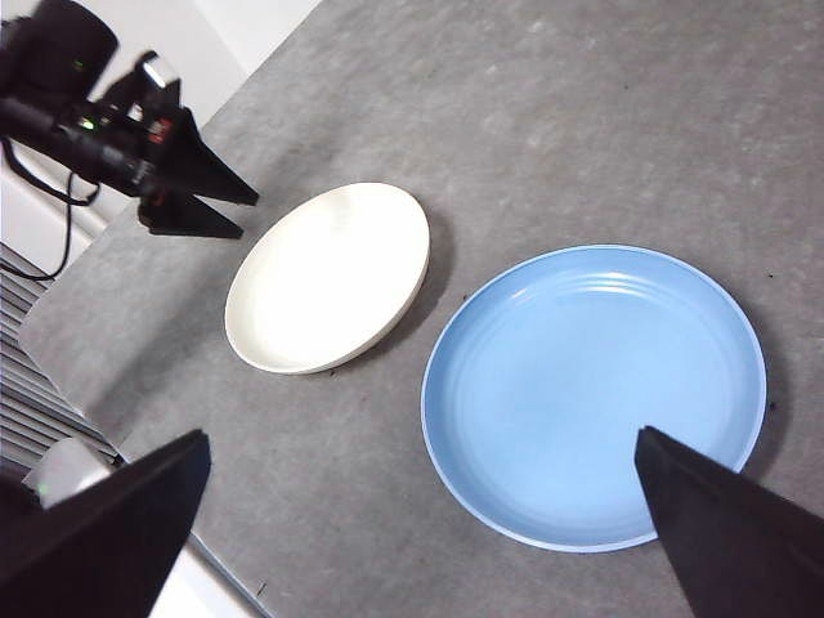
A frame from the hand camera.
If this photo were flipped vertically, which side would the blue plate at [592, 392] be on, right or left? right
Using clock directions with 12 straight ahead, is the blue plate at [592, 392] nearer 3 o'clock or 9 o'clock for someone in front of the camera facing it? 9 o'clock
